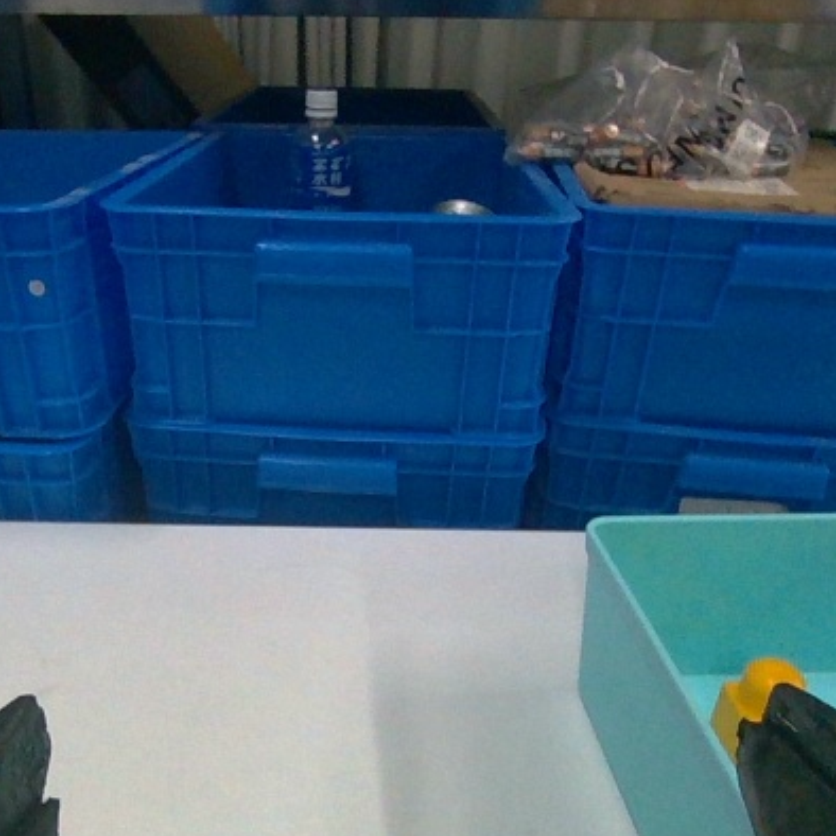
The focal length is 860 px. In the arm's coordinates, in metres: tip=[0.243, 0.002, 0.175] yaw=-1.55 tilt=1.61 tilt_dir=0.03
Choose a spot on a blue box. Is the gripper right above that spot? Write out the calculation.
Blue box: pixel (633, 639)
Where the gripper would land: below the image
Gap right in the image: about 0.123 m
Gap up in the image: about 0.225 m
Image right, in the arm's axes = (cos(yaw), sin(yaw)) = (cos(-1.55), sin(-1.55)) = (0.021, -1.000)
Image up, in the arm's axes = (-sin(yaw), cos(yaw)) = (1.000, 0.021)
Move = gap right * image right + gap up * image up = 0.123 * (0.021, -1.000) + 0.225 * (1.000, 0.021) = (0.228, -0.118) m
Goal = tip + move = (0.243, 0.002) + (0.228, -0.118) = (0.471, -0.116) m
Distance to move = sqrt(0.228^2 + (-0.118)^2) = 0.257 m
Lined up (within 0.02 m)? 0.257 >= 0.02, so no
